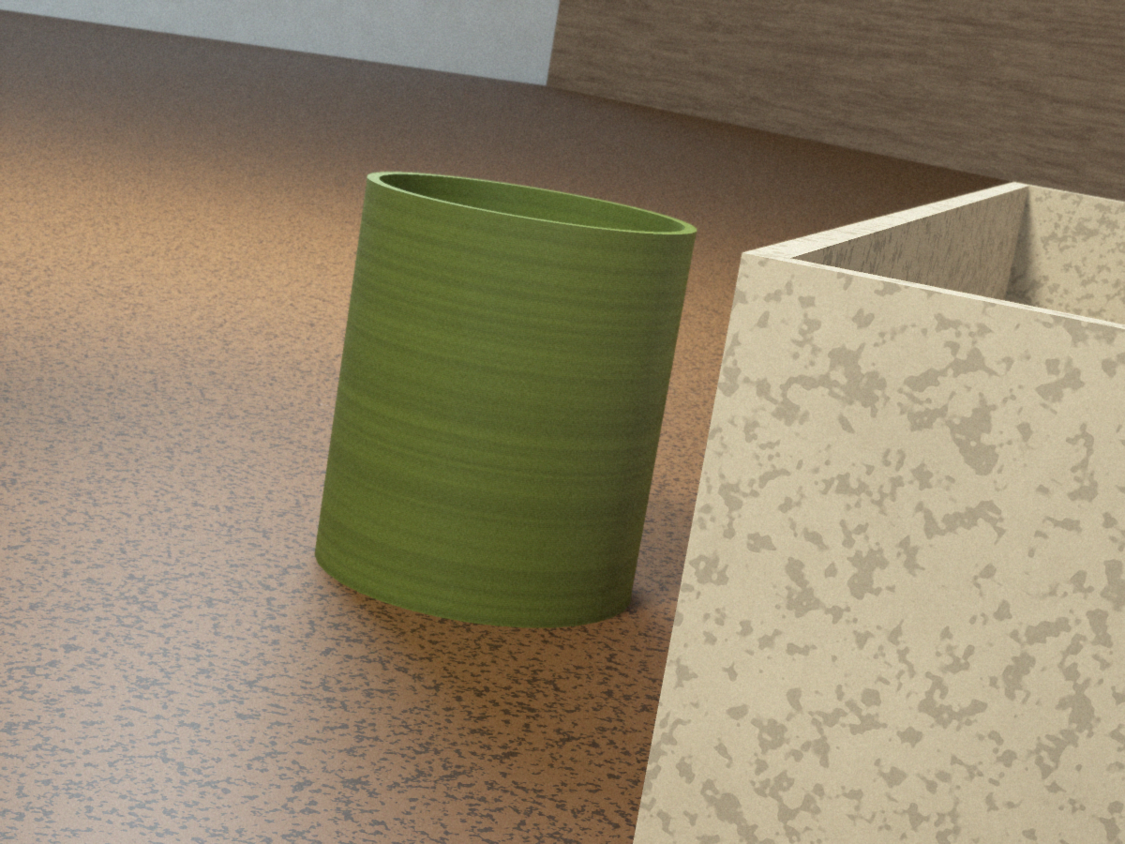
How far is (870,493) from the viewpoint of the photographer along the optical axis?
236 mm

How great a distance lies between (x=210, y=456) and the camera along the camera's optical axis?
22.08 inches

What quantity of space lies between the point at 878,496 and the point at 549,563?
218mm

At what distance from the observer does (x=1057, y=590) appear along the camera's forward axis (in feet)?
0.756

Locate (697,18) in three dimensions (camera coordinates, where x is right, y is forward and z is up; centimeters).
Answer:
(31.1, 418.2, 92.7)

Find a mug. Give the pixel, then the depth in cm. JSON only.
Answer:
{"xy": [500, 399], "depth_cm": 43.6}

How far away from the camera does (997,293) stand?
56.5 centimetres

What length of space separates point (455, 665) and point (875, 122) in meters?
3.509

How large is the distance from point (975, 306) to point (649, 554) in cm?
31.0

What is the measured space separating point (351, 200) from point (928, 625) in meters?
1.117

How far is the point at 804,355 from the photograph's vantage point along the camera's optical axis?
0.776 feet

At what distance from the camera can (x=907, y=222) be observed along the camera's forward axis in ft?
1.110

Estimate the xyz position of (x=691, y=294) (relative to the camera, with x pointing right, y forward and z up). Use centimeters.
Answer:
(7.9, 111.6, 7.8)

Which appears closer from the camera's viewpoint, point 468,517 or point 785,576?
point 785,576

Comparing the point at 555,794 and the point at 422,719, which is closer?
the point at 555,794

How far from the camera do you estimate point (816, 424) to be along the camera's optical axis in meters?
0.237

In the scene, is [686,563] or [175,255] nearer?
[686,563]

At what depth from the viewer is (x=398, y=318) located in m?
0.442
